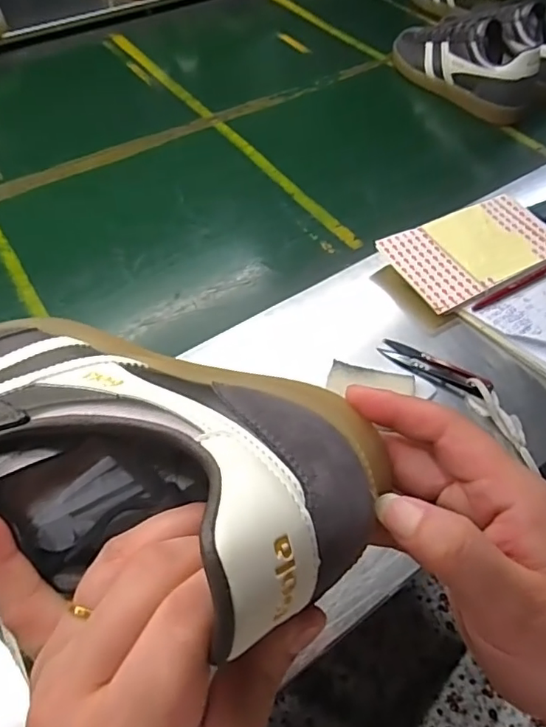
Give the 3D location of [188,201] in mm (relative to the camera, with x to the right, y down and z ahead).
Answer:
(-106, -204, 679)

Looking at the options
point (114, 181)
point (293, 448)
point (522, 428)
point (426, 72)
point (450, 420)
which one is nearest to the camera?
point (293, 448)

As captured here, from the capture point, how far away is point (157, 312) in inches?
22.02

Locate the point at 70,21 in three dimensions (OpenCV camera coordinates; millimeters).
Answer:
(-363, -616, 960)

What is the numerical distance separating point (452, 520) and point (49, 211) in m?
0.635

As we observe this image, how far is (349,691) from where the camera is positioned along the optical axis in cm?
48.3

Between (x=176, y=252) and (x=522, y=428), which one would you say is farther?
(x=176, y=252)

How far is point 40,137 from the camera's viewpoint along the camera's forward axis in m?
1.014

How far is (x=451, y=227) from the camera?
0.574 m

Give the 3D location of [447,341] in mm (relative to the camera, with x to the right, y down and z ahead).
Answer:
(164, -21, 507)

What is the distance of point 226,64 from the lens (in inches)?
44.47

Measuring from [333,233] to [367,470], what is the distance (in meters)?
0.491

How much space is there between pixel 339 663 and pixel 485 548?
1.262 feet

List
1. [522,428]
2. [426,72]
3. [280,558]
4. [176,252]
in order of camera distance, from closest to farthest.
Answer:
1. [280,558]
2. [522,428]
3. [176,252]
4. [426,72]

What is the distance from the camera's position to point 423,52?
83.6 centimetres

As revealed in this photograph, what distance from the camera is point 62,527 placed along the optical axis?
0.659 ft

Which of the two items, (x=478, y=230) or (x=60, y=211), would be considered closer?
(x=478, y=230)

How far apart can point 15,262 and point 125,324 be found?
6.78 inches

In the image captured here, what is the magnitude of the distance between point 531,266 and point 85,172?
55.8 centimetres

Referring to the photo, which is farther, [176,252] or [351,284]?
[176,252]

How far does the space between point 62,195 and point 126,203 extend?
3.31 inches

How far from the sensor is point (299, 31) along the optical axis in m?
1.020

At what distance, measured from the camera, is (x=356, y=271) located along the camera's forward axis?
576 mm
